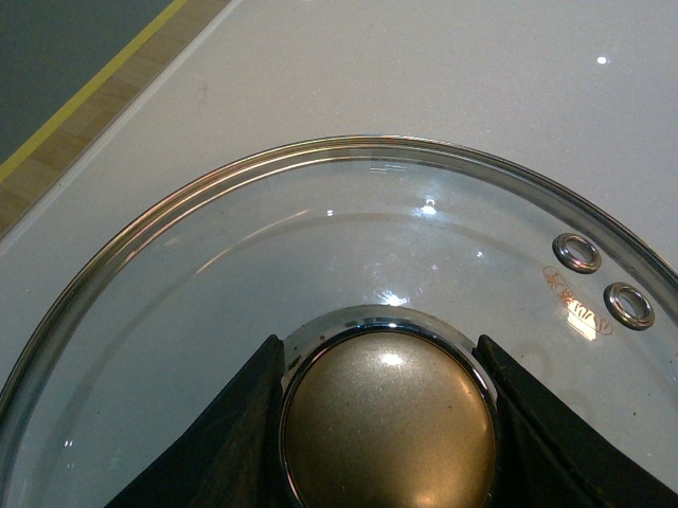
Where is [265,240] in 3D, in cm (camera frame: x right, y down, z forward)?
(-3.0, -0.8, 17.4)

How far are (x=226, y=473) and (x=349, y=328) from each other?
0.116 feet

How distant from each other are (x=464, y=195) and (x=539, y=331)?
5.9 cm

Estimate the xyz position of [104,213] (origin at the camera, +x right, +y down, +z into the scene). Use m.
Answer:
(-0.111, -0.023, 0.200)

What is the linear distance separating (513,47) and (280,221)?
6.73 inches

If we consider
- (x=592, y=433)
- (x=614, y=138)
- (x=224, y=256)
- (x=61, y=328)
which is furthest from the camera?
(x=614, y=138)

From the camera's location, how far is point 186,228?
161mm

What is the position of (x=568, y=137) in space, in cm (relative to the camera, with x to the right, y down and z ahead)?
(11.0, -5.9, 20.0)

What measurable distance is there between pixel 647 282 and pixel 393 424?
12.1cm

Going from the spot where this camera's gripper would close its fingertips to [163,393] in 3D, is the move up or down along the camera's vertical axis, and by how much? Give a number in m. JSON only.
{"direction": "down", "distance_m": 0.027}

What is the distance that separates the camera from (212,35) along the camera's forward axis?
260 mm

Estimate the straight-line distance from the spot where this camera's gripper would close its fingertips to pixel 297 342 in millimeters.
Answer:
22

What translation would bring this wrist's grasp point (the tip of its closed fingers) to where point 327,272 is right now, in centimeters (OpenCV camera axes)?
(-1.3, -1.6, 7.1)

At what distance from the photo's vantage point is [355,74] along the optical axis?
0.23m

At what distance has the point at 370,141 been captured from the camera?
17.1 cm

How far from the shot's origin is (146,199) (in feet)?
0.66

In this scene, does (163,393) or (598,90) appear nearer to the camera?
(163,393)

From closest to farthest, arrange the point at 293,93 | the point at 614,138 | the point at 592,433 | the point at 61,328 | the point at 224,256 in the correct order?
the point at 592,433
the point at 61,328
the point at 224,256
the point at 614,138
the point at 293,93

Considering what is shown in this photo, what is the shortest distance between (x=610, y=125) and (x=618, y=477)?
19.4 centimetres

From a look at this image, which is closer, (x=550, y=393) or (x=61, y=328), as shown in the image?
(x=550, y=393)

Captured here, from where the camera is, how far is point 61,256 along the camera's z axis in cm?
19.0

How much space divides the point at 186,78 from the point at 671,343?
0.850 ft

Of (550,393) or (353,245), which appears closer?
(550,393)

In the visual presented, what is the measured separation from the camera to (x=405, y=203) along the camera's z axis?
175mm

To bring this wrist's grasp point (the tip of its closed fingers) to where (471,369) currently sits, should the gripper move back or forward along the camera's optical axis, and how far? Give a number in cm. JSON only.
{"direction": "back", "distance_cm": 2.0}

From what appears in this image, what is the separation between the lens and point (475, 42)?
239mm

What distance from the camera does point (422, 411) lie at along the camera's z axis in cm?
7.8
